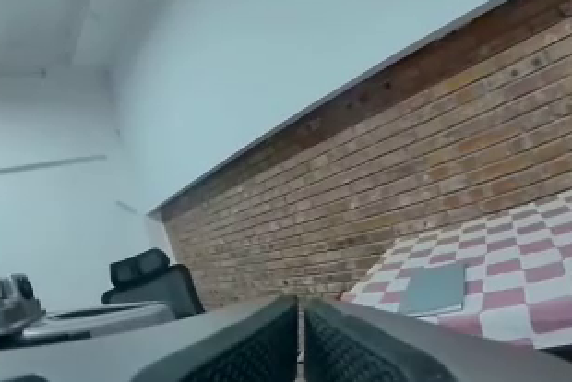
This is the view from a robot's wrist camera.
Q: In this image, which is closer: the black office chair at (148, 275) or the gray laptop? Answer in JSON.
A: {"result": "gray laptop"}
